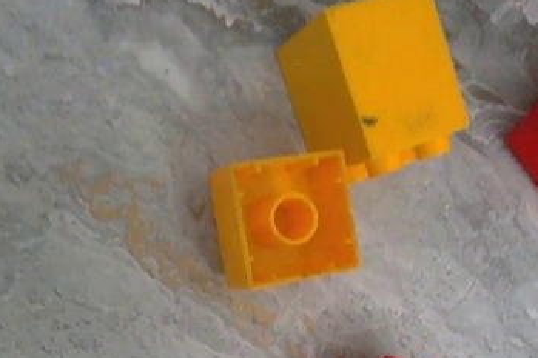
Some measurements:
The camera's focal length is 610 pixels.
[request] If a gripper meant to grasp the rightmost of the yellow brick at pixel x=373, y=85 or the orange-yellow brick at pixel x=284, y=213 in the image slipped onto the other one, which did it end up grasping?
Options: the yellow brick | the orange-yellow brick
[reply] the orange-yellow brick
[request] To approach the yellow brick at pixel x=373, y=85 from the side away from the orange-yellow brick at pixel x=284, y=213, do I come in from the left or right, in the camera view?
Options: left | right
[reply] right
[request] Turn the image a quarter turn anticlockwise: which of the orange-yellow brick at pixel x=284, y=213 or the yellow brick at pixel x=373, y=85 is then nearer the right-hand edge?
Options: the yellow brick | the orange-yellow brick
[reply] the orange-yellow brick
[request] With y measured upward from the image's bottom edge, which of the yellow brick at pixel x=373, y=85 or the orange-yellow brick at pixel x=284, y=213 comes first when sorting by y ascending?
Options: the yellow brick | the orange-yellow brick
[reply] the orange-yellow brick
